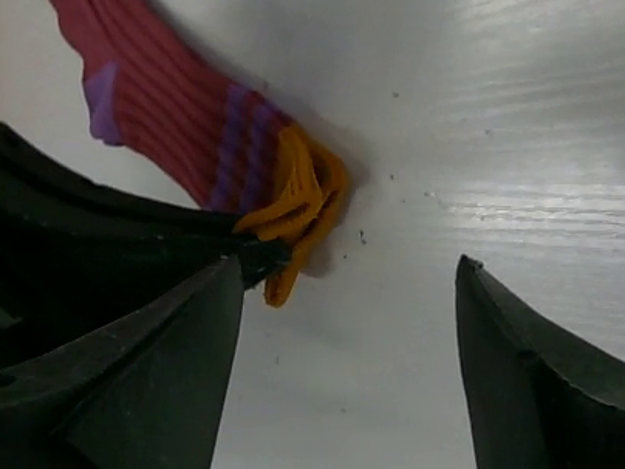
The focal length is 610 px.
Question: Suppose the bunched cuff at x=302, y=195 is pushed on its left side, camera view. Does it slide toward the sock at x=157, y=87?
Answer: no

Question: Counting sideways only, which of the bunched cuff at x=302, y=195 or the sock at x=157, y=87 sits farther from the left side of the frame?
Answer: the bunched cuff

